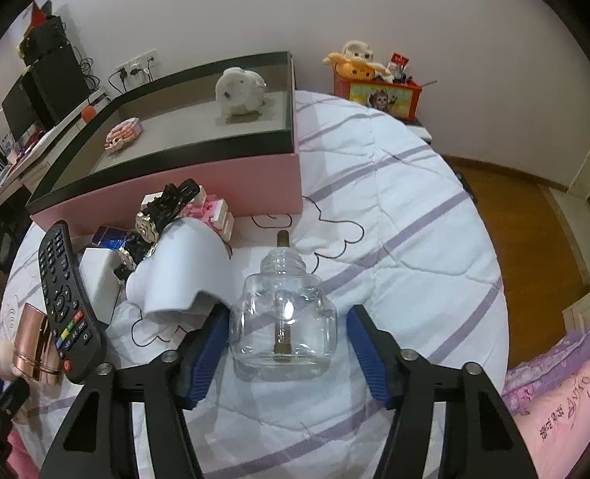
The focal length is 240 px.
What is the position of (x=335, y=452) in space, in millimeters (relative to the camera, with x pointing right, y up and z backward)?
(20, -96, -75)

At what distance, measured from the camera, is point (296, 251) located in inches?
5.27

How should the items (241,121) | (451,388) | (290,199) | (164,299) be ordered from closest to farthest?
(451,388)
(164,299)
(290,199)
(241,121)

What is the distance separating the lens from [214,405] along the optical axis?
90mm

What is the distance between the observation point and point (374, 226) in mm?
143

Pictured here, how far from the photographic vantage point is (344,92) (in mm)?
748

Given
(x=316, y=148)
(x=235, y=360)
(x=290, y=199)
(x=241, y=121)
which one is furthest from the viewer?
(x=241, y=121)

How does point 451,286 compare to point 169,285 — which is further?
point 451,286

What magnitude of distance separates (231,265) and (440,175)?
175mm

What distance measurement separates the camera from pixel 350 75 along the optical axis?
0.664 m

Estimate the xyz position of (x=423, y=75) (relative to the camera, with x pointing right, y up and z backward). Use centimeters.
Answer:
(61.4, 78.7, -80.8)

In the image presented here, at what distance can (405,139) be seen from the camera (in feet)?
0.642

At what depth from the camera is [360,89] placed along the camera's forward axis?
0.720 meters

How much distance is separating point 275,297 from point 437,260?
100 millimetres

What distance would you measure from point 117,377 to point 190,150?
0.365ft

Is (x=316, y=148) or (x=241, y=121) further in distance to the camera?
(x=241, y=121)

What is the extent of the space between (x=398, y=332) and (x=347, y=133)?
0.173 m

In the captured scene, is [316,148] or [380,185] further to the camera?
[316,148]

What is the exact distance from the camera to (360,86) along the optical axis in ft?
2.329

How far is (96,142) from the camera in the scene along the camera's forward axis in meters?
0.223

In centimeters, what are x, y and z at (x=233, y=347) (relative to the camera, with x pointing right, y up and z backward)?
(-2.8, -4.9, -9.8)

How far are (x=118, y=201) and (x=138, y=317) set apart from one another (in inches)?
3.19

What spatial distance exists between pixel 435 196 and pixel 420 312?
92mm
